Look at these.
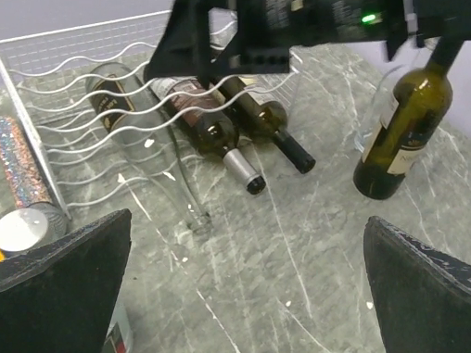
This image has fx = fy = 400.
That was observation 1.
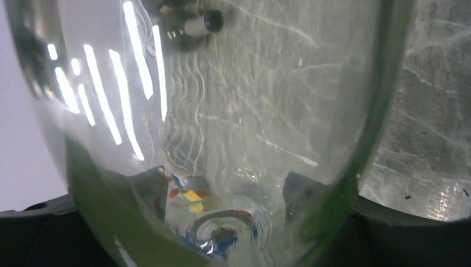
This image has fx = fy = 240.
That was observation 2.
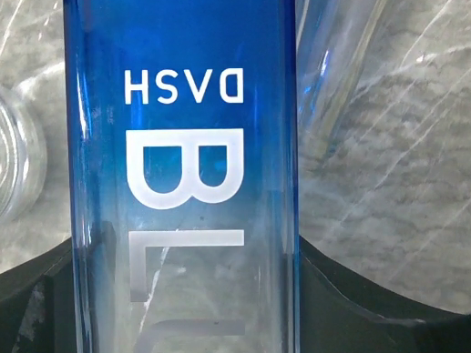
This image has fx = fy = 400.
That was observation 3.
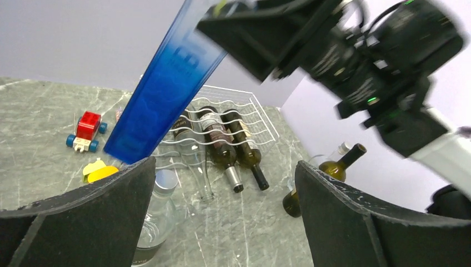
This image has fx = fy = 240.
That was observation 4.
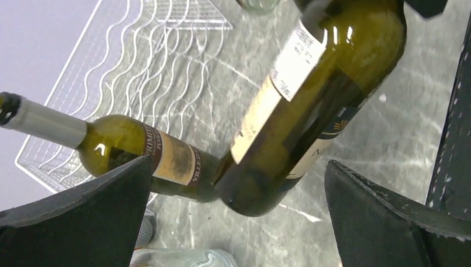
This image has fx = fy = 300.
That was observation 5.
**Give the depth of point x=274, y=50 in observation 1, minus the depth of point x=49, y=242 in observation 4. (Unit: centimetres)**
28.1 cm

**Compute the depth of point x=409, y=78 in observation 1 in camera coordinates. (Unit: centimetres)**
48.8 cm

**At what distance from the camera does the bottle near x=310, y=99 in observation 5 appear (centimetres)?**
19.8 cm

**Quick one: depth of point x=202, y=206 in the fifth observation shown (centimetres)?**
46.5 cm

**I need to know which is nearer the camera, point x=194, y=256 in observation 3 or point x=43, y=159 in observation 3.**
point x=194, y=256 in observation 3

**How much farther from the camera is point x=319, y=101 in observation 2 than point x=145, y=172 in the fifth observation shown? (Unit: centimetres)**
10.0 cm

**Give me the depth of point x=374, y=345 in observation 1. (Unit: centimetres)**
47.0 cm

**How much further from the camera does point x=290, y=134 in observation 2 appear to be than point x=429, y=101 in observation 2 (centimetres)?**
9.7 cm

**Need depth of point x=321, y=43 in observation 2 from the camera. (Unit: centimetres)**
23.4 cm

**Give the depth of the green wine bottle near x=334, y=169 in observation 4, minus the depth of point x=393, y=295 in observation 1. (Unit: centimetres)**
49.7 cm

